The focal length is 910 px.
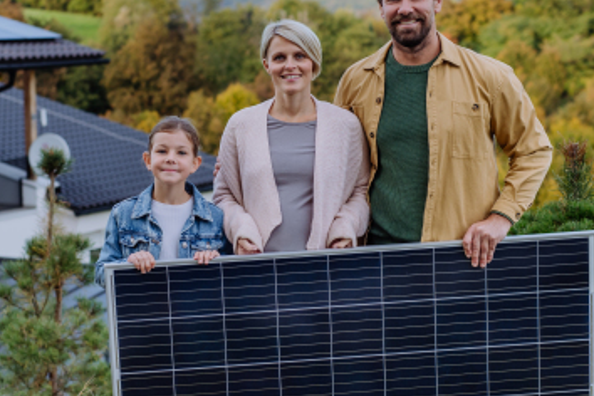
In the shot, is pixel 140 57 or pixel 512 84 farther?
pixel 140 57

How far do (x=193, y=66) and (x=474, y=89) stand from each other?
7017cm

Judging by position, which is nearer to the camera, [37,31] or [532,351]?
[532,351]

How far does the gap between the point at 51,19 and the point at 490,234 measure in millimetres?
78631

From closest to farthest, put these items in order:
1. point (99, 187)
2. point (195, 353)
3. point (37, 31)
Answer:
point (195, 353) < point (37, 31) < point (99, 187)

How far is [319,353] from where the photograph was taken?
3343 mm

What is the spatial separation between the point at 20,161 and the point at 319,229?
15346mm

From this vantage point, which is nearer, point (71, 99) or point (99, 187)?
point (99, 187)

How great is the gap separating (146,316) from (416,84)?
1.34 metres

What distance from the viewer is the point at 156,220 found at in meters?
3.50

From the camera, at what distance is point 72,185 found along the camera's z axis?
1768 cm

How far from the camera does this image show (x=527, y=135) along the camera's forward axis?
353 cm

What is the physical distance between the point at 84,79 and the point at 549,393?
64993 mm

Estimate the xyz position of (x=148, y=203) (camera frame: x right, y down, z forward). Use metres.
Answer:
(-0.57, 0.02, 3.50)

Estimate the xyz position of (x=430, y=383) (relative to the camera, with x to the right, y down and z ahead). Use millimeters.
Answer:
(489, 681, 3417)

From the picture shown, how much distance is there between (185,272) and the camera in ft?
10.6

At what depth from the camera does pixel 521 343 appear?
3460mm

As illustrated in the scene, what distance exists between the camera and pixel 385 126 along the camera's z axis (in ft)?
11.5

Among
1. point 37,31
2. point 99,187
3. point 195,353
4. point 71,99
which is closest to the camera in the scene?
point 195,353

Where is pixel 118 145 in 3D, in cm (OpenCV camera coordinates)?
(-433, -128, 2188)

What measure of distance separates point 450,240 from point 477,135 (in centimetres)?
42

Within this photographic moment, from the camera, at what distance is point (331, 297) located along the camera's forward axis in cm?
331

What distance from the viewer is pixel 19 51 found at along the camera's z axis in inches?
520
